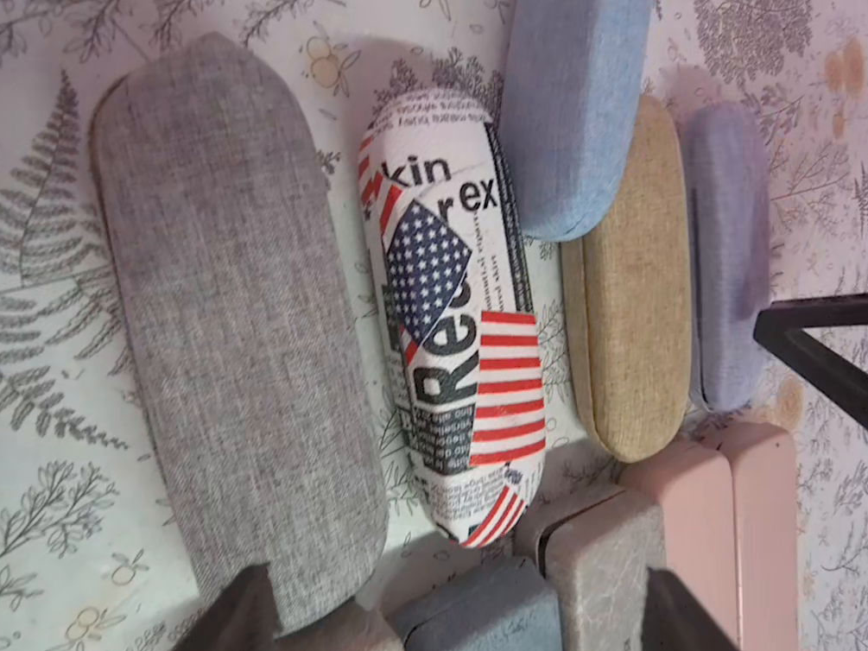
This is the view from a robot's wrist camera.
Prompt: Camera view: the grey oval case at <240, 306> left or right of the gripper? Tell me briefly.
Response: I'd say left.

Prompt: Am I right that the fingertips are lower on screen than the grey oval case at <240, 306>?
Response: Yes.

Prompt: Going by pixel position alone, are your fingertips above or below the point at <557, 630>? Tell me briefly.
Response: The fingertips appear above the point at <557, 630> in the photo.

